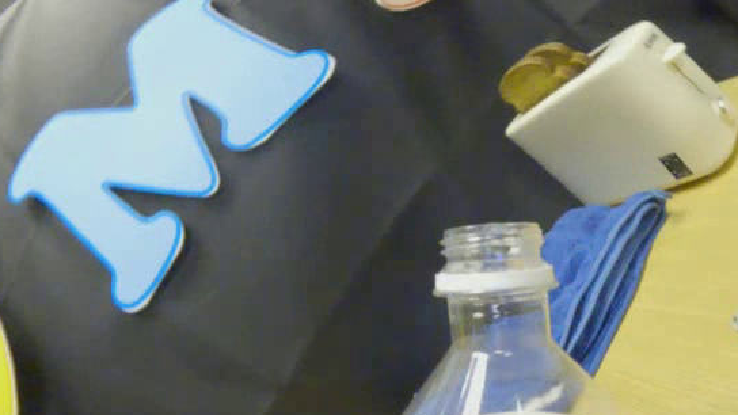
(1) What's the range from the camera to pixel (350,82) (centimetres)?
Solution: approx. 49cm
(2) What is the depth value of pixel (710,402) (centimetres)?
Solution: approx. 14cm
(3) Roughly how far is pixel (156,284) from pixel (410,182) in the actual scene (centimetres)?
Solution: approx. 30cm
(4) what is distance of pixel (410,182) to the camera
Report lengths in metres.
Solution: approx. 0.47m
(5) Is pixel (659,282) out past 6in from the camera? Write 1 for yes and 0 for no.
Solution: 1
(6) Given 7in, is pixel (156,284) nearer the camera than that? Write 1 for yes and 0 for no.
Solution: 0
